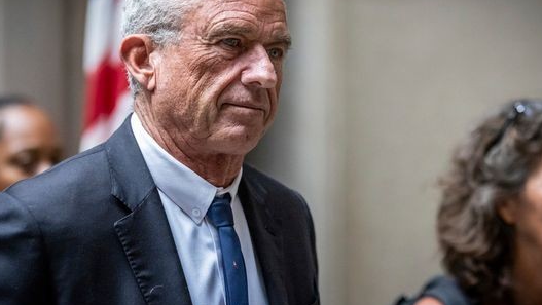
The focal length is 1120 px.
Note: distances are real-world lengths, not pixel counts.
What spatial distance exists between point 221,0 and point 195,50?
0.13 metres

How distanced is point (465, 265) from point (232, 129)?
152cm

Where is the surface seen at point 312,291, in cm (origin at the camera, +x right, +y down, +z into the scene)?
(11, 36, 289)

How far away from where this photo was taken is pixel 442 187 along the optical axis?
4030 mm

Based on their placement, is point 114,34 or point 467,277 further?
point 114,34

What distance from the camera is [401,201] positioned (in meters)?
5.65

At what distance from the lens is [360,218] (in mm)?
5683

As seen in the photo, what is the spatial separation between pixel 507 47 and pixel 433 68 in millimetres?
378

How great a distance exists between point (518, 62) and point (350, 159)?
97cm

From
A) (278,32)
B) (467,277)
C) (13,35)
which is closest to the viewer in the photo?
(278,32)

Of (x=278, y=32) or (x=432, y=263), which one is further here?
(x=432, y=263)

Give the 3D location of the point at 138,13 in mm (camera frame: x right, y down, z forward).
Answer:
(-313, -327, 2632)

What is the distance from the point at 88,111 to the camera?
5160mm

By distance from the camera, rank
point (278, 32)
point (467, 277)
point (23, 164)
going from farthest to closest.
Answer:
point (23, 164)
point (467, 277)
point (278, 32)

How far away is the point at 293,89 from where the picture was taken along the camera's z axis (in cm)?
568

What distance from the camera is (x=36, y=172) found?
4.82 m

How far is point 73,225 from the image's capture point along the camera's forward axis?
7.94 feet

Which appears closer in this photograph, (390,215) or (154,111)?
(154,111)

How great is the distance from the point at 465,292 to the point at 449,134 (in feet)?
6.48

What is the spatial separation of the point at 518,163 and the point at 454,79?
71.6 inches

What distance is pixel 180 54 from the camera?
2559 mm

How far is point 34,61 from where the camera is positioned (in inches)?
255

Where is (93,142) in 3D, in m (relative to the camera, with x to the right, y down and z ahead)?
(-0.81, -0.05, 5.06)
